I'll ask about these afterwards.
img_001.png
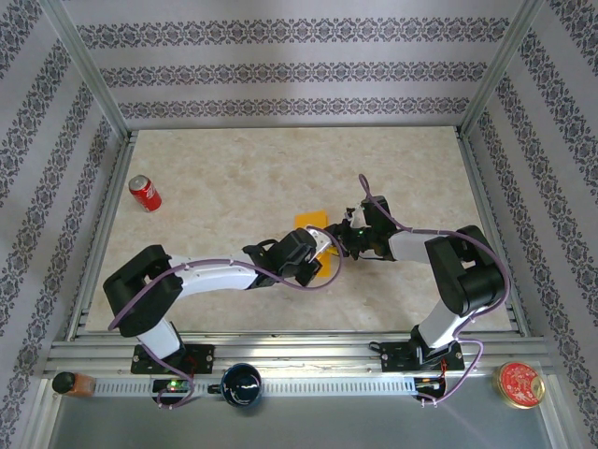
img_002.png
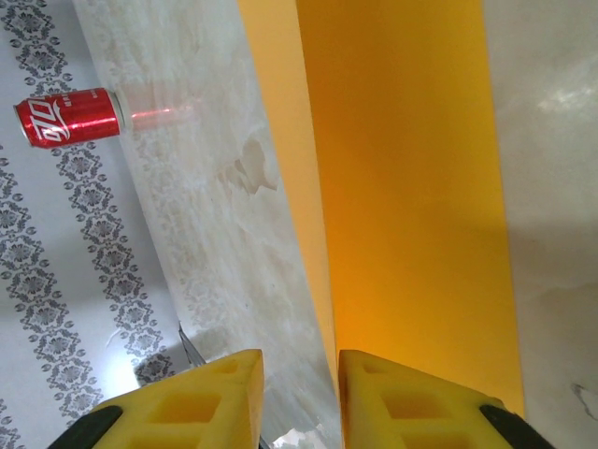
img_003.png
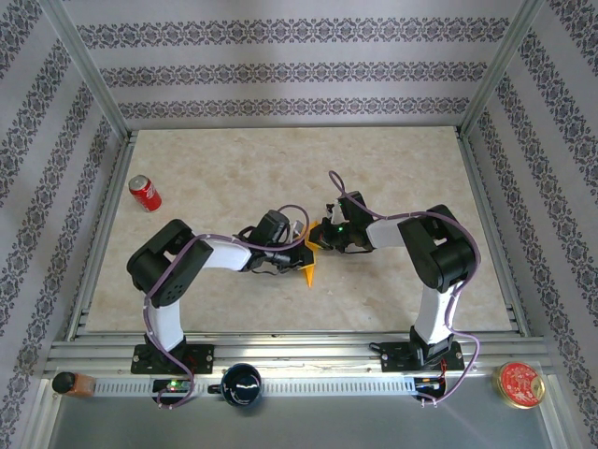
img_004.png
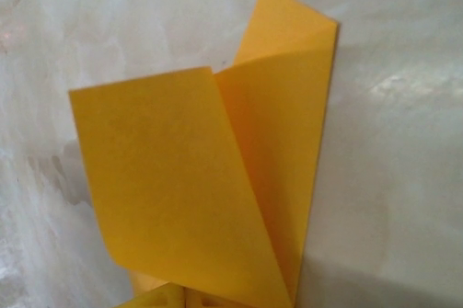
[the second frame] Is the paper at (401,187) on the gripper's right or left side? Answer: Right
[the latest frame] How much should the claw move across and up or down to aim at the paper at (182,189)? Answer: Left by 0.1 cm; up by 4.0 cm
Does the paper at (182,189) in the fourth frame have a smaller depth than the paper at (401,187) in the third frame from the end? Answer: Yes
